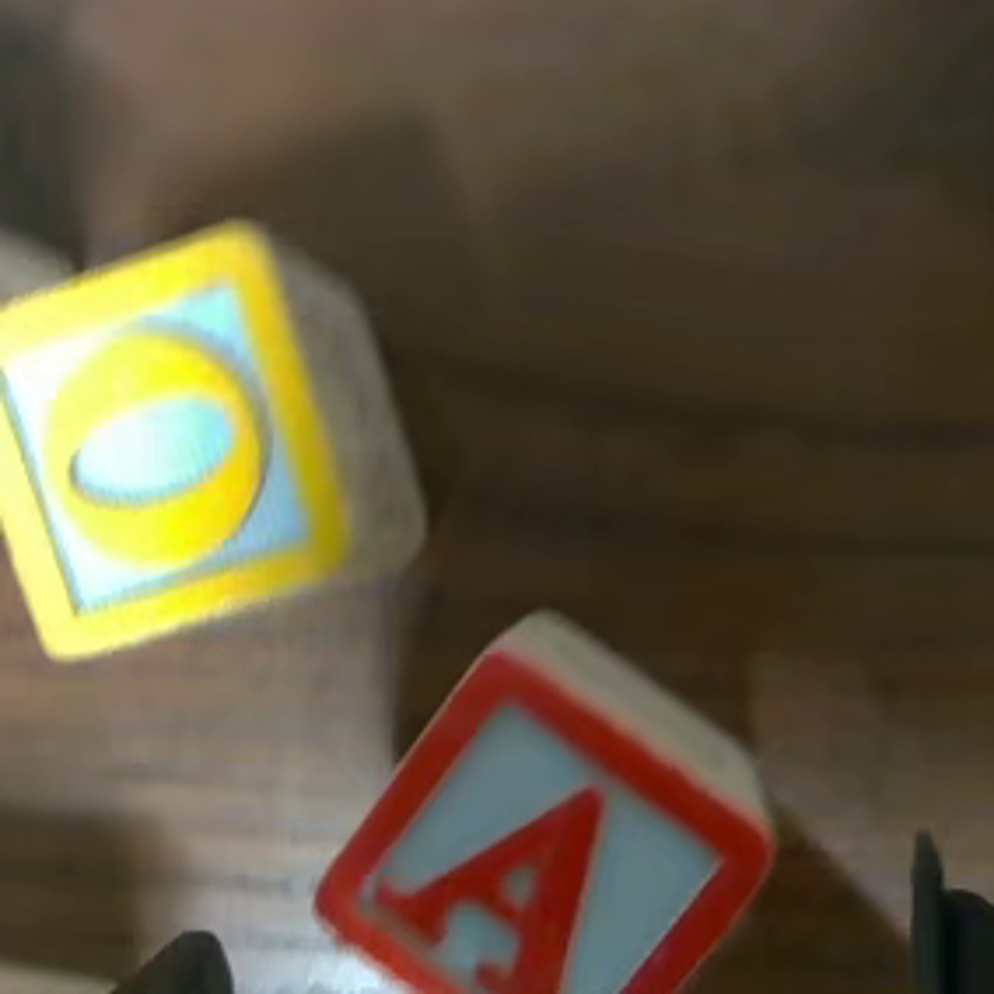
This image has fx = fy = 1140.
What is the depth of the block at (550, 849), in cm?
9.7
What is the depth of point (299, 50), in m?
0.123
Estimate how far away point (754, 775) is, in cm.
12.5
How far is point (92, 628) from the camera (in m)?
0.099
